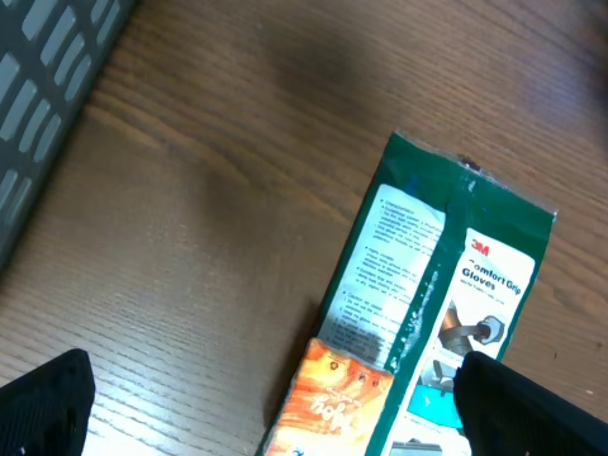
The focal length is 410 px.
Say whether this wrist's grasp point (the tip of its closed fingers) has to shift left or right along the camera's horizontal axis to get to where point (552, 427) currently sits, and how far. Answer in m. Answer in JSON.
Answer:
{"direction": "right", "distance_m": 0.048}

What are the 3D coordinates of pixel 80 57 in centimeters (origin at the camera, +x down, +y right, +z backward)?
(-8.6, -11.2, -19.7)

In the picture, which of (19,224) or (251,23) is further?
(251,23)

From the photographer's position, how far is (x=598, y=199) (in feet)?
1.112

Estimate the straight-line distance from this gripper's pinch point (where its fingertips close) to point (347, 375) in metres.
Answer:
0.155

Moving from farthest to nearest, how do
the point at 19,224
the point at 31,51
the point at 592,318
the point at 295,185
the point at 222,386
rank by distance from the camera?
the point at 592,318
the point at 295,185
the point at 222,386
the point at 19,224
the point at 31,51

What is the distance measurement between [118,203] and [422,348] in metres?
0.221

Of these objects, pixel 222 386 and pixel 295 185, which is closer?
pixel 222 386

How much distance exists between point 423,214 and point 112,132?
217 mm

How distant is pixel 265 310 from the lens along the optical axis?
271 mm

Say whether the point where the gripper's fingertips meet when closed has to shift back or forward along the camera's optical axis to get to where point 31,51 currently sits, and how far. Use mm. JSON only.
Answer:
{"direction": "forward", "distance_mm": 55}

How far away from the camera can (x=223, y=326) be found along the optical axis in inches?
10.40

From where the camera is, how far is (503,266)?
0.303 metres

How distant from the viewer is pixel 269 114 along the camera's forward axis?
285 mm

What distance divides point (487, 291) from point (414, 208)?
77mm

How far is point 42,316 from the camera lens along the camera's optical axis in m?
0.240

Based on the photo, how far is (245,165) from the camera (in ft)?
0.912

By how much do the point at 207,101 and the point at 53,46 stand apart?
4.67 inches

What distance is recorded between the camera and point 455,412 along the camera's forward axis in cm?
28.1

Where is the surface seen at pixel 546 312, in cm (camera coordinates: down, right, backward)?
(6.3, 17.9, -31.8)

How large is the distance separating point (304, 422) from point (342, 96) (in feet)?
0.710

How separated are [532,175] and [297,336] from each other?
218 mm

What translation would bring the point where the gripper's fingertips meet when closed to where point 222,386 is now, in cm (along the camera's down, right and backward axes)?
(6.8, -4.4, -16.6)

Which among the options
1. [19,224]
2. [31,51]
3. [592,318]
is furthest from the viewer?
[592,318]

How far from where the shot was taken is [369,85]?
30.5 cm

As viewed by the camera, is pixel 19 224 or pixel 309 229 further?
pixel 309 229

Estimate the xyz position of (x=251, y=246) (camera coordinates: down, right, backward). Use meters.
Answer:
(0.012, -0.036, -0.273)
